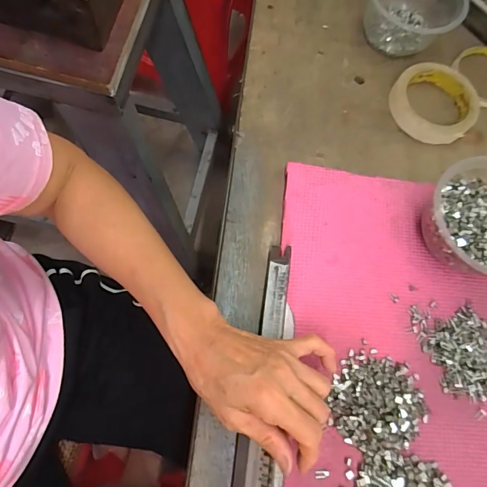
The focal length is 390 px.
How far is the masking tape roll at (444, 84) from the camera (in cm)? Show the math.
Edge pixels: (388, 102), (480, 103)
True size ≈ 10.8 cm
Size in the image = √((480 − 388)² + (103 − 102)²) = 92 px
Distance from the camera = focal length × true size ÷ size in the image = 390 × 10.8 ÷ 92 = 45.8 cm
